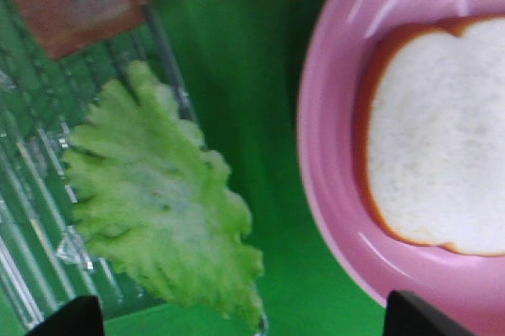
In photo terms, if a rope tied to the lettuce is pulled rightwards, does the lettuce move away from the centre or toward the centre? toward the centre
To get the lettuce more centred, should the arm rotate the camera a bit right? no
